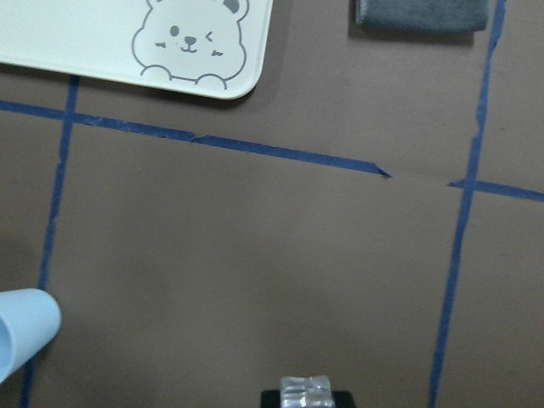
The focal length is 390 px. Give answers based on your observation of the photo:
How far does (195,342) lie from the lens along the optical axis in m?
0.387

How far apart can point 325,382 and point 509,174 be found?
30.6 centimetres

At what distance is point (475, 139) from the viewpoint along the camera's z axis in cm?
37.2

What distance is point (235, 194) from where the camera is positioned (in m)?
0.384

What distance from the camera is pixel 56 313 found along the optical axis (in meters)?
0.383

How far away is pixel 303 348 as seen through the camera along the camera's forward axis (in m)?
0.382

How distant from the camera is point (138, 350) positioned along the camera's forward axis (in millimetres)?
390

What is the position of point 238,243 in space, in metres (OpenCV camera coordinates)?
(-0.034, 0.040, 0.384)

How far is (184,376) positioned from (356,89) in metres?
0.327

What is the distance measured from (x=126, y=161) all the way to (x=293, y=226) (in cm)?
17.7

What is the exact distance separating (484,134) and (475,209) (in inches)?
2.81

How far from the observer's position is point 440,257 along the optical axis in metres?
0.375

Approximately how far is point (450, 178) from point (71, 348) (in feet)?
1.339

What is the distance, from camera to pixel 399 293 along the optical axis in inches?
14.86

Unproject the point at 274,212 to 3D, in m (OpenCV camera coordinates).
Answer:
(0.002, 0.010, 0.382)

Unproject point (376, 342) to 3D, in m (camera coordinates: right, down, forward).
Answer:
(0.099, 0.134, 0.379)

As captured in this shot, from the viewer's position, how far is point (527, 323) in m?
0.372

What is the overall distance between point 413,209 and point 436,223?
0.99 inches
